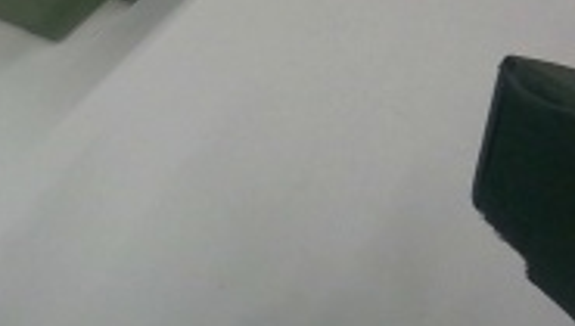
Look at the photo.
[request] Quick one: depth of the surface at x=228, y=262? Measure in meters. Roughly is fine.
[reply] approx. 0.15 meters
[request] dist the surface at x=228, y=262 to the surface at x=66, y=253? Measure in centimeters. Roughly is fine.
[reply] approx. 4 centimeters
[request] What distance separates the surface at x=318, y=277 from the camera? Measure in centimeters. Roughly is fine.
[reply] approx. 15 centimeters
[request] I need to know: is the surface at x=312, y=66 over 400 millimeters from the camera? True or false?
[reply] false
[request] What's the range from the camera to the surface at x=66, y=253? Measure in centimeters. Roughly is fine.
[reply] approx. 15 centimeters
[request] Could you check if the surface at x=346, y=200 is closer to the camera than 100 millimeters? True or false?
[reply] false
